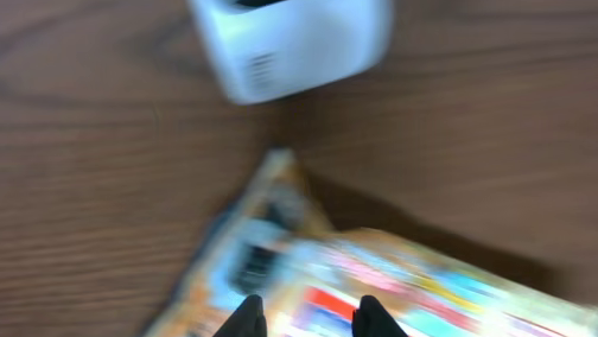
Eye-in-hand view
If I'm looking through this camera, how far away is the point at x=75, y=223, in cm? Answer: Looks like 23.0cm.
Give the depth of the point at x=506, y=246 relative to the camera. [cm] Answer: 22.2cm or so.
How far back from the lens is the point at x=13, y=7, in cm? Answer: The camera is 26.0cm from the point at x=13, y=7.
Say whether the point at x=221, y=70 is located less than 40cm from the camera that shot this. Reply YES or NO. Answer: YES.
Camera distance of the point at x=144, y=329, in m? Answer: The depth is 0.217m.
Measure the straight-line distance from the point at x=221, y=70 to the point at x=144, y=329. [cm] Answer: My estimate is 16.2cm.
